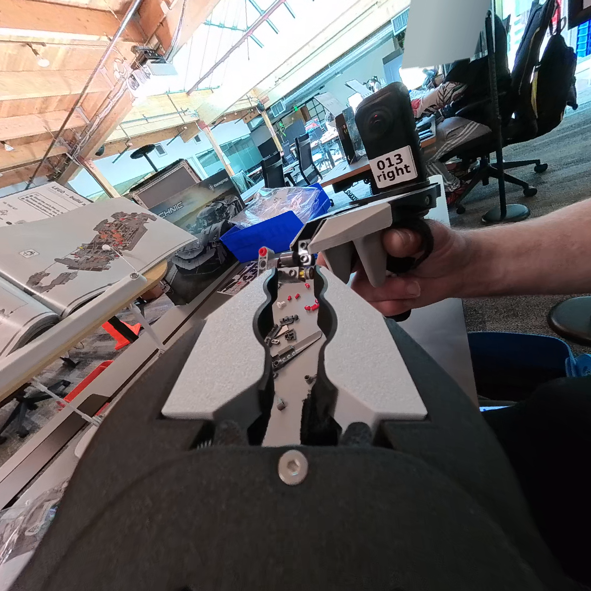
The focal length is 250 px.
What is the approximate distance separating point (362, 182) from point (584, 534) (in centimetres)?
240.1

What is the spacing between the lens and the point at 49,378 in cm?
337.7

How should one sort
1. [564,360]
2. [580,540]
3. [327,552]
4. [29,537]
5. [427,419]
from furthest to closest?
[564,360] > [29,537] > [580,540] > [427,419] > [327,552]

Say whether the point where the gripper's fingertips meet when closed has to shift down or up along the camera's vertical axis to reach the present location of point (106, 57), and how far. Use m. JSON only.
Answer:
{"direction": "up", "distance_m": 3.201}

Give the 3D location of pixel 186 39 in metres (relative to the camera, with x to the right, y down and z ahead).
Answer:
(-1.625, -3.827, 3.704)

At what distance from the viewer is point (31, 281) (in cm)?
33.0

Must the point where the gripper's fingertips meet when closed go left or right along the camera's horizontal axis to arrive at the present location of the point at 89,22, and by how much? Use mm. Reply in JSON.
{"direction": "left", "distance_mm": 2634}

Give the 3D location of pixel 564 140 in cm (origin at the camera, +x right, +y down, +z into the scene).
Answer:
(219.8, -126.9, 203.0)

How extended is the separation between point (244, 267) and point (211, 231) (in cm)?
16.6

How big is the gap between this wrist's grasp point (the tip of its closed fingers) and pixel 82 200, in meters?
0.541

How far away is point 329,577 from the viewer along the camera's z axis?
0.037 meters

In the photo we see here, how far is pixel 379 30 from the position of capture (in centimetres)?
492.6

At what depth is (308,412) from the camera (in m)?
0.248

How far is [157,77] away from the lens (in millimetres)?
3645

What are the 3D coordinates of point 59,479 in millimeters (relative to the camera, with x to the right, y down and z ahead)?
(-344, 267, 361)

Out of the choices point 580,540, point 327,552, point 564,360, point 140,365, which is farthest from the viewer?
point 564,360

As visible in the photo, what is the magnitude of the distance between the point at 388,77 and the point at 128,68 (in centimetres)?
434.8

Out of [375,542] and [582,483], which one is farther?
[582,483]

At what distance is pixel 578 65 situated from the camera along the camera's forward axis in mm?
2961

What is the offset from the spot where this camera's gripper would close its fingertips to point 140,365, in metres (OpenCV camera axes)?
(-0.338, 0.168, 0.390)

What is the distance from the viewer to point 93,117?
495.7 cm

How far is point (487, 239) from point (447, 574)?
0.274 metres

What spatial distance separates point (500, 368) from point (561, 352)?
0.142 m

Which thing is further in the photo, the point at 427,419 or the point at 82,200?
the point at 82,200

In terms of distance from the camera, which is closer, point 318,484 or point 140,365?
point 318,484

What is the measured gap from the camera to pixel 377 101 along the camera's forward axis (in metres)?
0.207

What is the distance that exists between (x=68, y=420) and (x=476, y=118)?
237.9 cm
